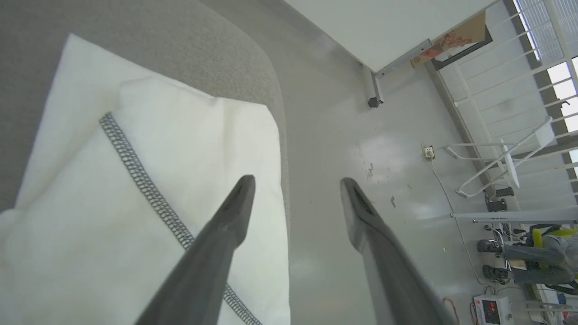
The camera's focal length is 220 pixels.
**Can you tell how far the floor at <338, 135> is from the camera in inches?**
About 38.6 inches.

**Is the shirt at <67, 234> more distant from the camera than 1.5 inches? Reply YES or NO.**
YES.

**What's the length of the vector from the floor at <338, 135> to the shirt at <67, 234> in inches?**
About 37.6 inches.

**If I drew a straight line from pixel <438, 247> to pixel <216, 269>, how long would it be in inches?**
About 61.3 inches.

**What's the depth of pixel <362, 56> in this frame in inches?**
About 43.9 inches.

**Please identify which of pixel <81, 287> and pixel <376, 191> is nearest the camera.**
Pixel <81, 287>.

**Which of the two, pixel <344, 150> or pixel <438, 247>, is further from the camera?**
Pixel <438, 247>.

**Compare the depth of pixel <216, 269> and pixel <411, 29>; which is closer to the camera?**
Pixel <216, 269>.

